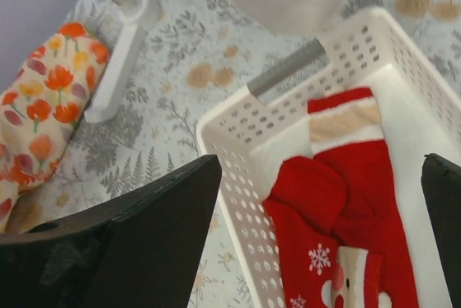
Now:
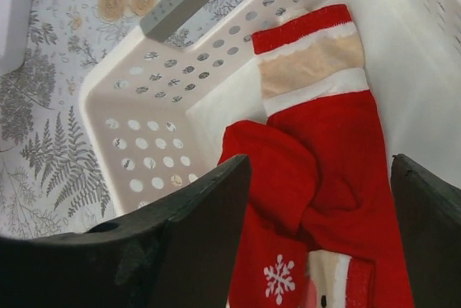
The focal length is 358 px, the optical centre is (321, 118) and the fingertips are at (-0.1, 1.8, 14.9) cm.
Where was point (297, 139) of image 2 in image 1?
[333, 170]
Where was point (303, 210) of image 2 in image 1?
[336, 218]
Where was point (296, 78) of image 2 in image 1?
[334, 131]
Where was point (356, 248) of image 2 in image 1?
[372, 244]
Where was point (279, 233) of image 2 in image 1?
[318, 231]
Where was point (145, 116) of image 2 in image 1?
[230, 148]
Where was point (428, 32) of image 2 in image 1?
[422, 106]
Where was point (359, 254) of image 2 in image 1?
[374, 249]
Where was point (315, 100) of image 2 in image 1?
[347, 144]
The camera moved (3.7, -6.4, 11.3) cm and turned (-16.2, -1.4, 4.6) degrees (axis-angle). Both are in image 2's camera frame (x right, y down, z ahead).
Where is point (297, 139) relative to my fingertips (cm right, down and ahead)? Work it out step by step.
Same point in image 1: (333, 170)
Lens distortion: small
With the camera's turn undone = (333, 170) rotated by (16.2, 1.4, -4.6) degrees = (342, 67)
Parallax in y = 67 - 139 = -72 px
Pixels from centre = 67 - 118 = -51 px
Depth = (focal length · move down - pixels from centre · move ahead) / parallax = (358 · (-6.4) - (-51) · 11.3) / (-72) = (-2291.2 - (-576.3)) / (-72) = -1714.9 / (-72) = 23.8 cm
Right of the camera = (x - centre x) · depth / focal length = (297 - 321) · 23.8 / 358 = -1.6 cm
Down from the camera = (y - centre y) · depth / focal length = (139 - 118) · 23.8 / 358 = 1.4 cm
From the fingertips = (right, down, depth) - fingertips = (-1.6, 1.4, 23.8) - (-0.1, 1.8, 14.9) = (-1.5, -0.4, 8.9) cm
Would closing now pinch that exact spot? no
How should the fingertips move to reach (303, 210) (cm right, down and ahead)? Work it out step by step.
Same point in image 1: (336, 218)
Lens distortion: small
With the camera's turn undone = (336, 218) rotated by (16.2, 1.4, -4.6) degrees = (348, 113)
Parallax in y = 113 - 210 = -97 px
Pixels from centre = 113 - 118 = -5 px
Depth = (focal length · move down - pixels from centre · move ahead) / parallax = (358 · (-6.4) - (-5) · 11.3) / (-97) = (-2291.2 - (-56.5)) / (-97) = -2234.7 / (-97) = 23.0 cm
Right of the camera = (x - centre x) · depth / focal length = (303 - 321) · 23.0 / 358 = -1.2 cm
Down from the camera = (y - centre y) · depth / focal length = (210 - 118) · 23.0 / 358 = 5.9 cm
From the fingertips = (right, down, depth) - fingertips = (-1.2, 5.9, 23.0) - (-0.1, 1.8, 14.9) = (-1.1, 4.1, 8.1) cm
Would closing now pinch that exact spot? no
